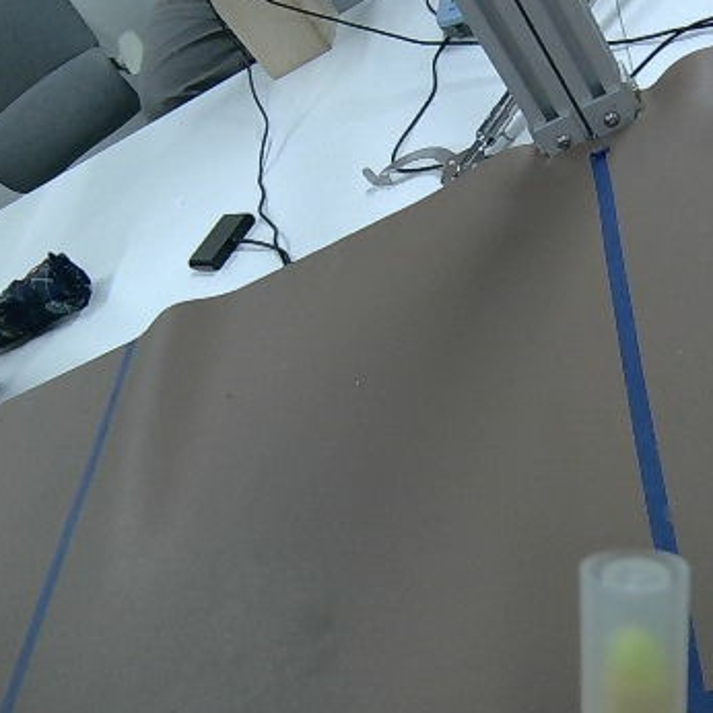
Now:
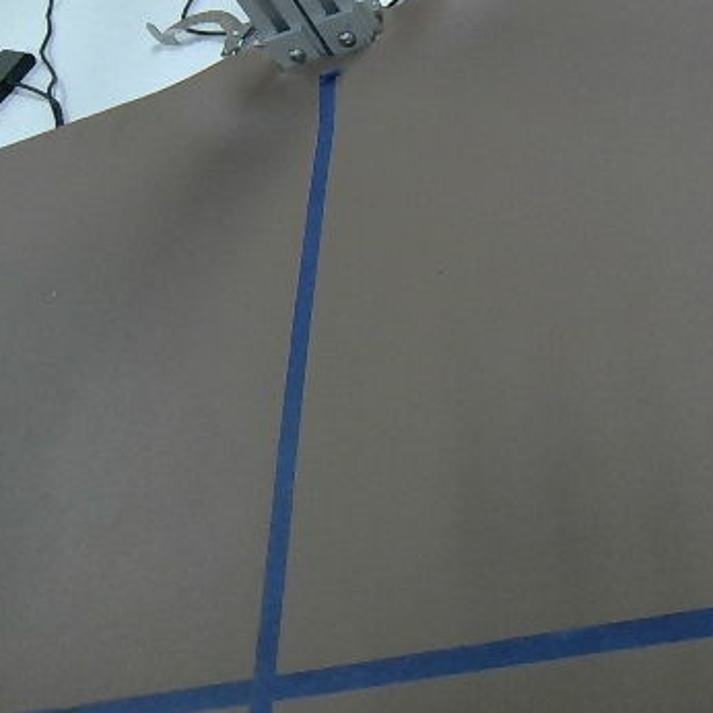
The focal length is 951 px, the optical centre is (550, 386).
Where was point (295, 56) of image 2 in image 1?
[562, 142]
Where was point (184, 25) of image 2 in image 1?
[395, 166]
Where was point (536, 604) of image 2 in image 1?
out of view
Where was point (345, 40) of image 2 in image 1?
[609, 120]
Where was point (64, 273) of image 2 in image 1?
[365, 363]
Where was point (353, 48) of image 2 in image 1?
[617, 127]
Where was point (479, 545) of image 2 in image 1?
out of view
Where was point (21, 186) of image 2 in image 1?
[301, 299]
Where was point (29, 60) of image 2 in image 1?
[250, 219]
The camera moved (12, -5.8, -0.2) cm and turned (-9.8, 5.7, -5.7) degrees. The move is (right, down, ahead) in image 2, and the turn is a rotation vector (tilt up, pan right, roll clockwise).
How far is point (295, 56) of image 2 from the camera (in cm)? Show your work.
Same point in image 1: (562, 142)
Lens distortion: small
Corrected for the turn = (562, 142) rotated by (9.8, -5.7, 5.7) degrees = (499, -44)
Shift in x = 499 − 295 = 204 px
Pixels from centre = 499 − 550 = -51 px
Depth = (focal length × move right − pixels from centre × move ahead) / shift = (951 × 12 − (-51) × (-0.2)) / 204 = (11412 − 10.2) / 204 = 11401.8 / 204 = 55.9 cm
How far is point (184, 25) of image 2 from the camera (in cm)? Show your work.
Same point in image 1: (395, 166)
Lens distortion: small
Corrected for the turn = (395, 166) rotated by (9.8, -5.7, 5.7) degrees = (317, -42)
Shift in x = 317 − 184 = 133 px
Pixels from centre = 317 − 550 = -233 px
Depth = (focal length × move right − pixels from centre × move ahead) / shift = (951 × 12 − (-233) × (-0.2)) / 133 = (11412 − 46.6) / 133 = 11365.4 / 133 = 85.5 cm
